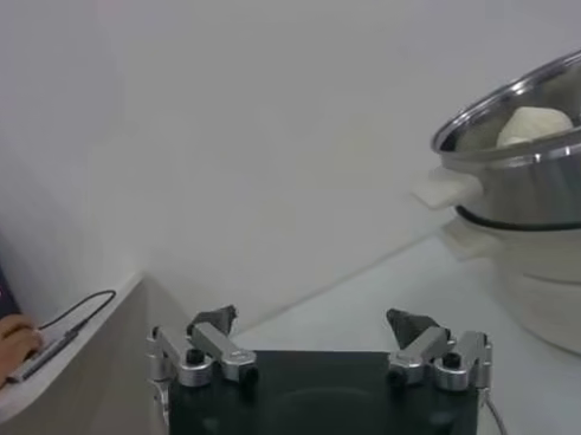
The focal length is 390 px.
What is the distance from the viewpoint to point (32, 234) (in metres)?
0.730

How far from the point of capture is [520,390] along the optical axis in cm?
36.2

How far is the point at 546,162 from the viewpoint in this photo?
281 millimetres

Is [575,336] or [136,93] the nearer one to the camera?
[575,336]

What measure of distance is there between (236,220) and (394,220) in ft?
0.946

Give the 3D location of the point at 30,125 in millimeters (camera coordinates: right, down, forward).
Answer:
(-450, -158, 676)

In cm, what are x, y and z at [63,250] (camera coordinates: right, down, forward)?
(-42.7, 6.1, 73.5)

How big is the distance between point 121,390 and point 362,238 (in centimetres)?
59.0

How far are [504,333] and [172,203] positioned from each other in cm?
55.3

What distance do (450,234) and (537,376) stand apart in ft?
0.516

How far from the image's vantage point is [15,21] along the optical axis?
0.634 meters

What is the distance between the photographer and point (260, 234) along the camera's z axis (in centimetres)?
71.7

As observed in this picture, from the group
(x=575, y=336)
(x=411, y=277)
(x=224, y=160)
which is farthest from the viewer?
(x=224, y=160)

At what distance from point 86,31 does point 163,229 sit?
350 millimetres

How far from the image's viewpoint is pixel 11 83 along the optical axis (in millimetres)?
658

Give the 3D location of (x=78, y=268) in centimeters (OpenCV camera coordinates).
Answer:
(-40.4, 9.8, 74.4)

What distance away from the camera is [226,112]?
0.663 m

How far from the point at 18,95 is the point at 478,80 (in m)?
0.779

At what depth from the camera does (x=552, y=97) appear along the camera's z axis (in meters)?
0.453

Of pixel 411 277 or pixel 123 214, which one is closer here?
pixel 411 277

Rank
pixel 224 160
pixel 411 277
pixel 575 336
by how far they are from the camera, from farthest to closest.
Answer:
pixel 224 160 → pixel 411 277 → pixel 575 336

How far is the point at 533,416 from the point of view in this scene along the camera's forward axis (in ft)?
1.103

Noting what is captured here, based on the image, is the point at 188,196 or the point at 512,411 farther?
the point at 188,196
